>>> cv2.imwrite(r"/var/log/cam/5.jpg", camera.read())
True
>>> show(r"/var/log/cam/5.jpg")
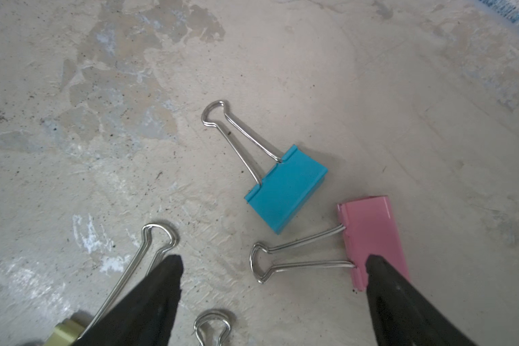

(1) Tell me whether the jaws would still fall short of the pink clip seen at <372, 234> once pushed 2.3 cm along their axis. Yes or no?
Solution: yes
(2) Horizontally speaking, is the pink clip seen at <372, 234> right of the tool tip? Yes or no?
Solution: yes
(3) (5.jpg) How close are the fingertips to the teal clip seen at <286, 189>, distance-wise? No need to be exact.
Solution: 6 cm
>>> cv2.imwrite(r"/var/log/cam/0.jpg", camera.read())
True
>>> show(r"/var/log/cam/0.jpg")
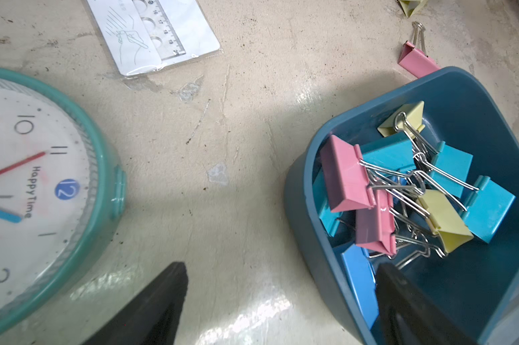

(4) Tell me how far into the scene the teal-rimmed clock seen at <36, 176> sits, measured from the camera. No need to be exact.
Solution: 11 cm
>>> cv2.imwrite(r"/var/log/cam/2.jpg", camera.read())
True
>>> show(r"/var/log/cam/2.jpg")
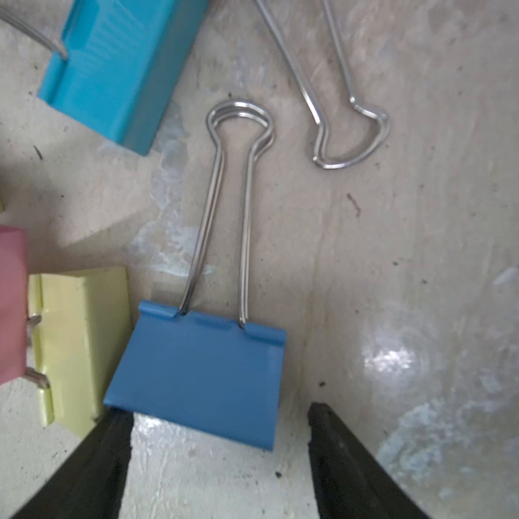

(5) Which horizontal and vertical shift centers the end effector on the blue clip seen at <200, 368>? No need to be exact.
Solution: left: 1 cm; up: 2 cm
